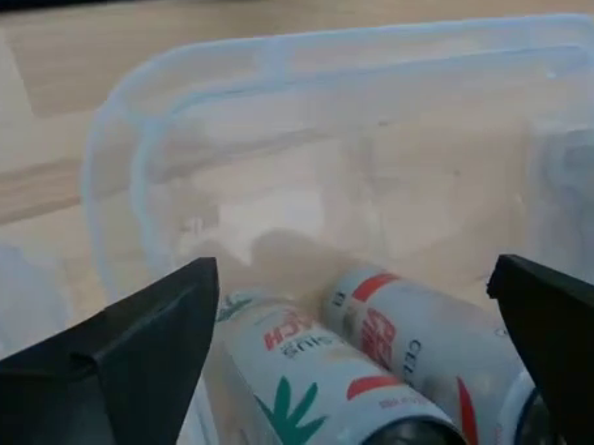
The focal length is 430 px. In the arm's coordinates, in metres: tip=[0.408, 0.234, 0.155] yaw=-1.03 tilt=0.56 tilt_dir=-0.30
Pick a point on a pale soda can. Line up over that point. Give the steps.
Pale soda can: at (424, 333)
Spot straight below the gripper: (217, 240)
Error right in the picture ≈ 0.069 m
Error up in the picture ≈ -0.036 m
Picture right, in the arm's axes = (cos(yaw), sin(yaw)) = (cos(-1.03), sin(-1.03)) = (0.515, -0.857)
Picture up, in the arm's axes = (-sin(yaw), cos(yaw)) = (0.857, 0.515)
Move = error right * picture right + error up * picture up = 0.069 * (0.515, -0.857) + (-0.036) * (0.857, 0.515) = (0.005, -0.078) m
Goal = tip + move = (0.408, 0.234) + (0.005, -0.078) = (0.413, 0.156) m
Length of the move = sqrt(0.005^2 + (-0.078)^2) = 0.078 m
Lined up before the move (within 0.02 m)? 0.078 >= 0.02, so no
